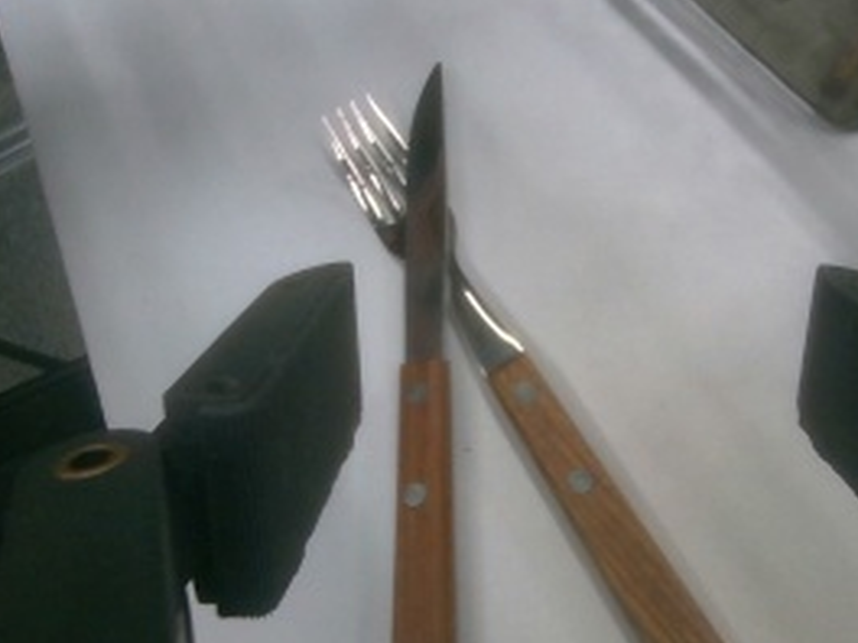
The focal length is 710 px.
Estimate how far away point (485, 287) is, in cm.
21.5
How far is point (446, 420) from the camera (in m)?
0.188
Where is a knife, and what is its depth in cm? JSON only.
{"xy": [424, 569], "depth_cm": 17.0}
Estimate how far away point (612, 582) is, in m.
0.165
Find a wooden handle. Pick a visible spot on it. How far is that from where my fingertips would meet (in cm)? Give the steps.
Where the fingertips would meet: at (571, 301), depth ≈ 11.2 cm
Wooden handle: at (645, 579), depth ≈ 16.5 cm
Ahead = object depth − fingertip depth = 16.5 − 11.2 = 5.3 cm
Right of the fingertips ≈ 2.1 cm
Down from the fingertips ≈ 6.8 cm
Straight-line distance = √(ahead² + right² + down²) = √(5.3² + 2.1² + 6.8²) = 8.9 cm
